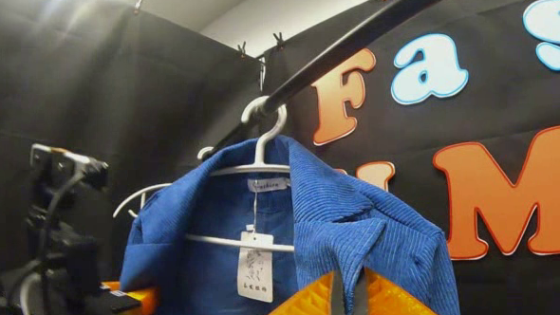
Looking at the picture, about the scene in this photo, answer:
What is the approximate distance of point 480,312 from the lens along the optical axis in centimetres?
51.9

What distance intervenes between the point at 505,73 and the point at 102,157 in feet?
4.101

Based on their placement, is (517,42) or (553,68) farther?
(517,42)

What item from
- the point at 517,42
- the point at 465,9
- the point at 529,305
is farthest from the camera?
the point at 465,9

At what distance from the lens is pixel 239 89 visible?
1348 millimetres

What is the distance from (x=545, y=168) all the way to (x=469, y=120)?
23.5 centimetres

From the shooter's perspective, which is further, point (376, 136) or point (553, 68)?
point (376, 136)

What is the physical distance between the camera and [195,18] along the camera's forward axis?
2.285m

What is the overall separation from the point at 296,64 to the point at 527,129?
0.965 m

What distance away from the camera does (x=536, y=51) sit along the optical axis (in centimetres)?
49.5

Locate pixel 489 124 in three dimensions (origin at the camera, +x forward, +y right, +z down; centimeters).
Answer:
(58.5, 48.4, -8.2)

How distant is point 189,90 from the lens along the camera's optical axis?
1.199 metres

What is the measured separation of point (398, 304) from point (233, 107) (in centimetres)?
127.3

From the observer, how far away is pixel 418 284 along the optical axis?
168 mm

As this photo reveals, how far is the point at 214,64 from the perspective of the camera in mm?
1296

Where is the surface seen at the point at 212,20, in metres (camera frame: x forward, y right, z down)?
(2.320, -0.633, -1.292)

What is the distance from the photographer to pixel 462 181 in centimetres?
61.8

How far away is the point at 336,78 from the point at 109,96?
2.777 feet

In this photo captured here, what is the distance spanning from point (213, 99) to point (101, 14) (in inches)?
26.43

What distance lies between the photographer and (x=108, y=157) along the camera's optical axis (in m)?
0.953

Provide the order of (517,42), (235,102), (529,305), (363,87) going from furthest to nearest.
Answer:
(235,102)
(363,87)
(517,42)
(529,305)

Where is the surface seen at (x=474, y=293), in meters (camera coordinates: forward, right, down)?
(0.546, 0.433, 0.382)

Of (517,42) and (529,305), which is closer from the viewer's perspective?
(529,305)
